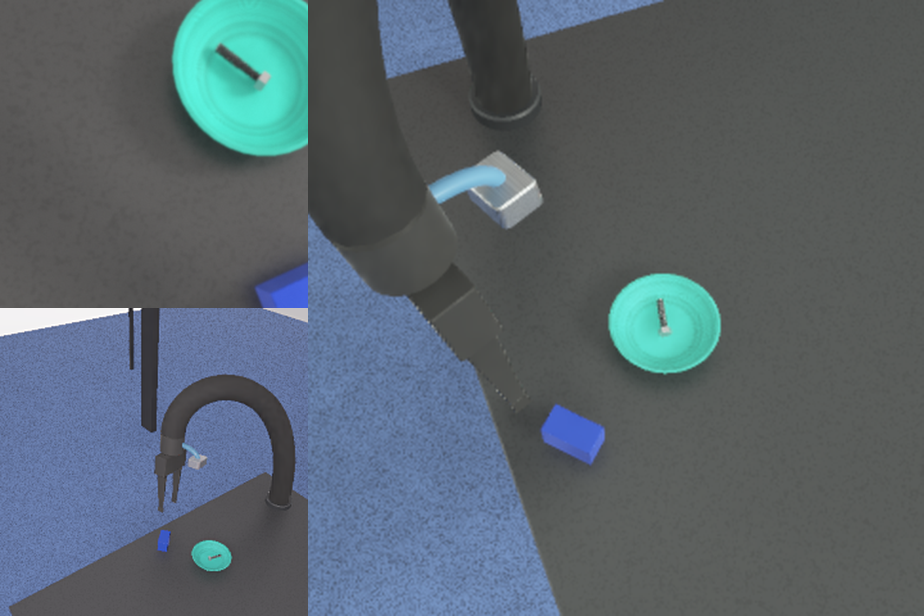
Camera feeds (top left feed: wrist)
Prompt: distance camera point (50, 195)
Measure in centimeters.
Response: 25.8cm

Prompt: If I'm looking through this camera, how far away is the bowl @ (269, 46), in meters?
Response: 0.280m

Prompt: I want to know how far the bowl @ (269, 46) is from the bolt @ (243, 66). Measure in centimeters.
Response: 3.2cm

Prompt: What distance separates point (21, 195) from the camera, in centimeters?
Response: 25.8cm

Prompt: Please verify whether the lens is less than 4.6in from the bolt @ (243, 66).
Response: No

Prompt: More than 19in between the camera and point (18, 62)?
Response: No

